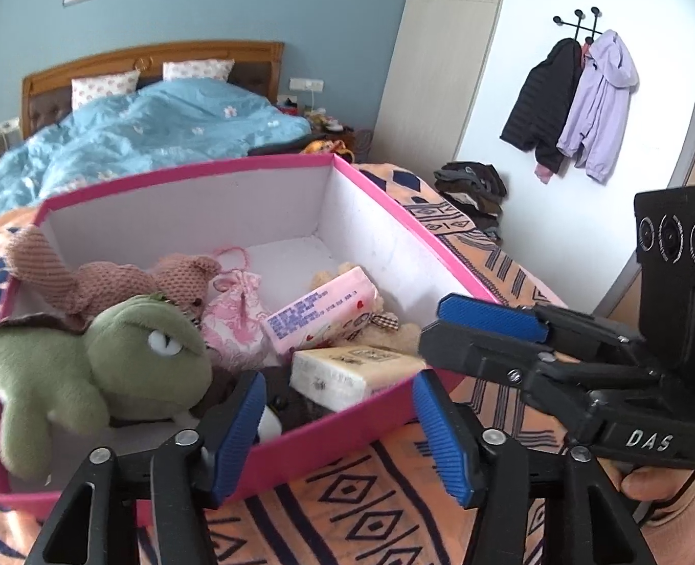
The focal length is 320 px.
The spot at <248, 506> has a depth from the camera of 6.1 inches.
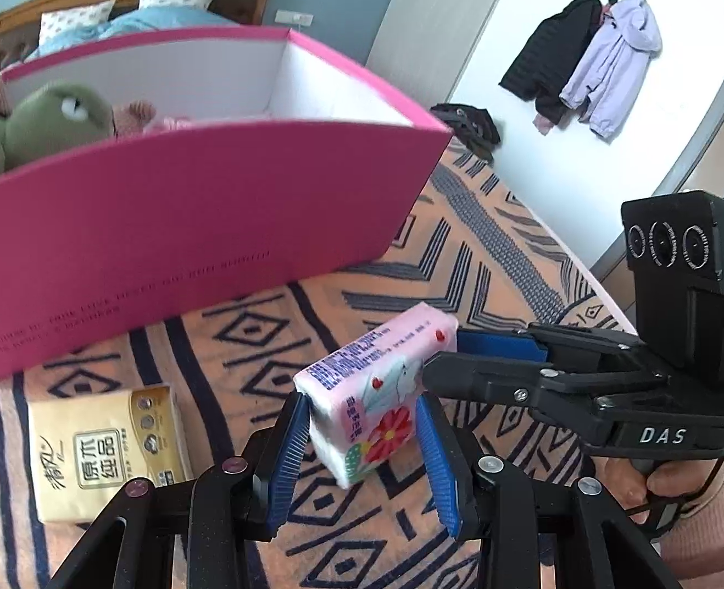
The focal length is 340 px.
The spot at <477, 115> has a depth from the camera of 52.6 inches.
